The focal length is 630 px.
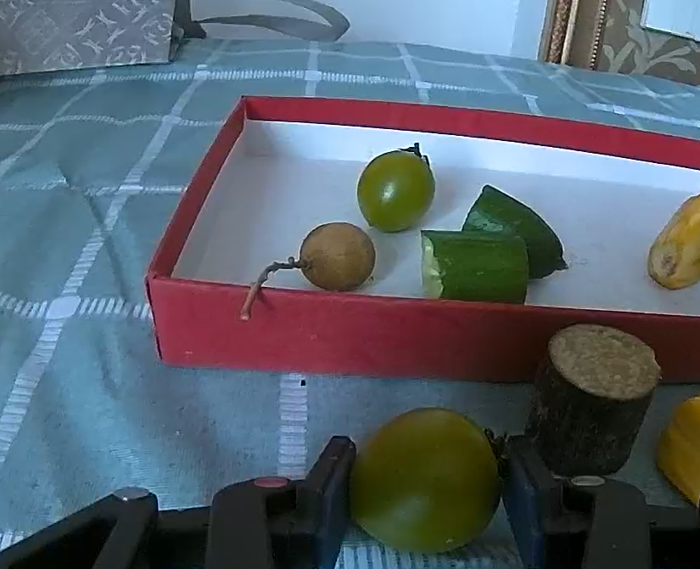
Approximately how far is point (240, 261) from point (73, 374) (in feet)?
0.279

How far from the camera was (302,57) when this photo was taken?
0.563m

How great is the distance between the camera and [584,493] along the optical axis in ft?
0.319

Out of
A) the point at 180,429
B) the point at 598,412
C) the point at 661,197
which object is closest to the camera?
the point at 598,412

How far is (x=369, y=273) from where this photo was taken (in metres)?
0.233

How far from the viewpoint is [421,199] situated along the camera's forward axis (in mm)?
269

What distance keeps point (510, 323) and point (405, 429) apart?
68mm

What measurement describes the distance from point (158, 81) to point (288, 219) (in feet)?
0.865

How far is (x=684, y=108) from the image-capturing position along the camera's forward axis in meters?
0.570

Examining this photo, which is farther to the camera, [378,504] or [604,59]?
[604,59]

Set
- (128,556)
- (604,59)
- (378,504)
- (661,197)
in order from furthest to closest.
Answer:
(604,59) > (661,197) > (378,504) > (128,556)

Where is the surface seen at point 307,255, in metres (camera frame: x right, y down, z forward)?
(-0.015, -0.011, 0.230)

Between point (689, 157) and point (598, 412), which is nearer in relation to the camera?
point (598, 412)

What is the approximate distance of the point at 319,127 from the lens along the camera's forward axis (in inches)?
13.63

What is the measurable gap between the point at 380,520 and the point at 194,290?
0.090 meters

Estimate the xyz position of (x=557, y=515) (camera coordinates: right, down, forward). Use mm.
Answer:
(34, 38, 96)

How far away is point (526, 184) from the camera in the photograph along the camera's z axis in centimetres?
33.9

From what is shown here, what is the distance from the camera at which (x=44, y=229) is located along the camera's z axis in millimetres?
273

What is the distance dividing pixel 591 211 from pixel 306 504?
26.8cm

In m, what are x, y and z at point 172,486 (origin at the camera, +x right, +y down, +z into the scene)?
(-0.049, 0.054, 0.162)

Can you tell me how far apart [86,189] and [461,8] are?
629 millimetres

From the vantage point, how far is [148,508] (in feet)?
0.300

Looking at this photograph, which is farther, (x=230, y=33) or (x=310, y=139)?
(x=230, y=33)
